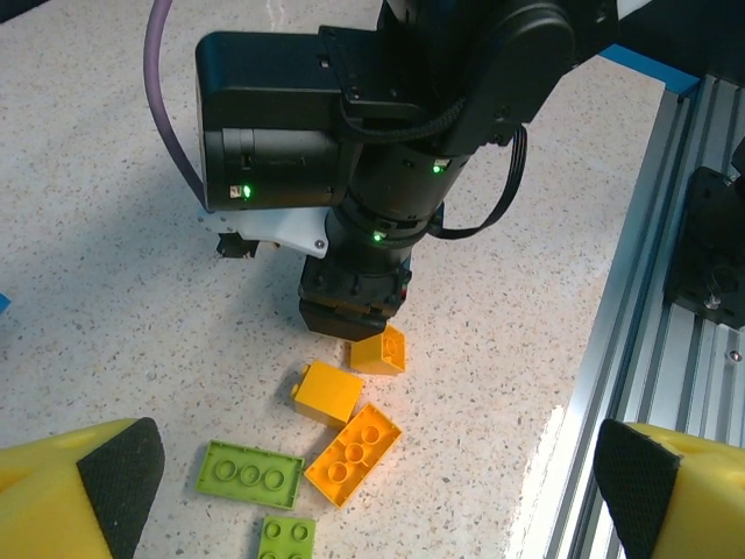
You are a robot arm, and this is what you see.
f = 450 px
Suppose the planner mirrors the frame horizontally. Which side, left or right, holds the green lego at pixel [247, 474]?
Answer:
right
For the green lego at pixel [247, 474] to come late in a sideways sweep across the picture, which side should the sweep start on, right or left?
Answer:
right
